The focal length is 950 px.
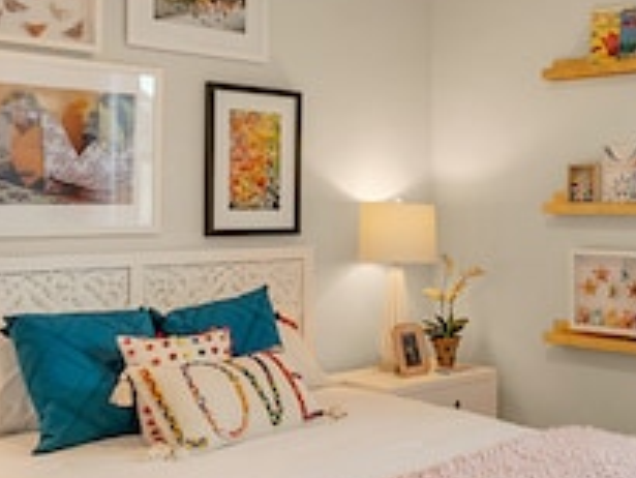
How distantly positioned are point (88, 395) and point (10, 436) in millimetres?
303

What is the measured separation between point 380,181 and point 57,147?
1.43m

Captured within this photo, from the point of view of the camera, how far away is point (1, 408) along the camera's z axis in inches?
117

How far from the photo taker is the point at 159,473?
8.19 feet

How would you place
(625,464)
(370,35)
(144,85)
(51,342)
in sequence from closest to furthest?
(625,464) → (51,342) → (144,85) → (370,35)

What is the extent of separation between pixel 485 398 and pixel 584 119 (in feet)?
4.04

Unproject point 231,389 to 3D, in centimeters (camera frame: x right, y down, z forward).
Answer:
(-24, 44, 285)

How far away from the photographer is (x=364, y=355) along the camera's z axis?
13.7 feet

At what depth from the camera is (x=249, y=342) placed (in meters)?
3.31

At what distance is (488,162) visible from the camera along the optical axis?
412 cm

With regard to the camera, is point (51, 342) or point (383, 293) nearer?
point (51, 342)

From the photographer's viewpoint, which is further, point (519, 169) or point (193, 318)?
point (519, 169)

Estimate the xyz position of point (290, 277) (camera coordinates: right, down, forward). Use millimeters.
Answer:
(-94, 158, 3888)

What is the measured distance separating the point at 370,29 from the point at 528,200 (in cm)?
102

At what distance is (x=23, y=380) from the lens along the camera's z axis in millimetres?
2974

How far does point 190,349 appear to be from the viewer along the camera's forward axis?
119 inches

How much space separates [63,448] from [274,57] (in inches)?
70.9

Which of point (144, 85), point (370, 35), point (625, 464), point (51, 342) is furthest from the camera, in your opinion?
point (370, 35)

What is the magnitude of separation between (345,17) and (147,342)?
1803 mm

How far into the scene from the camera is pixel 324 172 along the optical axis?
4.05 meters

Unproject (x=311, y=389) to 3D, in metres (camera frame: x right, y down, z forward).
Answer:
(-0.01, 0.54, 3.46)

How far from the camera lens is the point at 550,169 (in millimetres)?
3853
